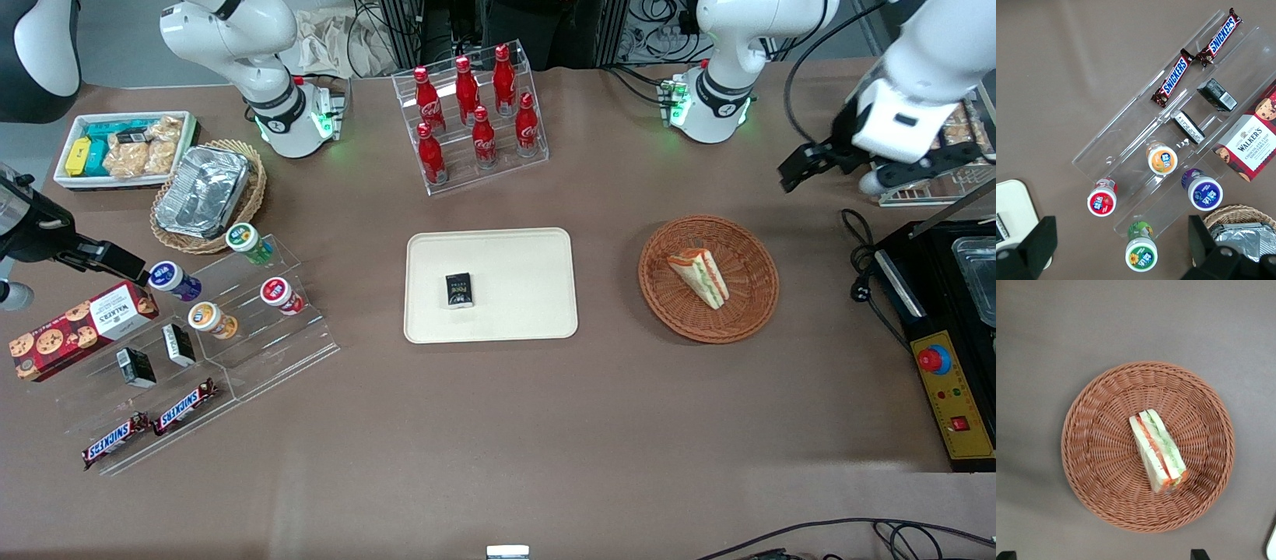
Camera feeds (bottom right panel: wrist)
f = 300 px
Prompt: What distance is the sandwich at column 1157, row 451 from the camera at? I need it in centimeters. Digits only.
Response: 45.5

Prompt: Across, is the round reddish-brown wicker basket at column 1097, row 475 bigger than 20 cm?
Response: Yes

